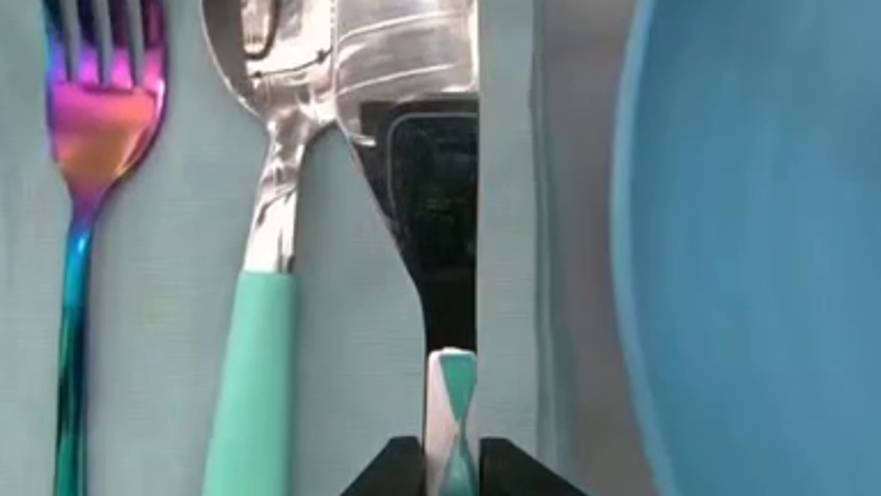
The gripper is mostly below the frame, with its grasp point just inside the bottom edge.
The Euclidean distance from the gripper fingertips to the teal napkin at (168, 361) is 73 millimeters.
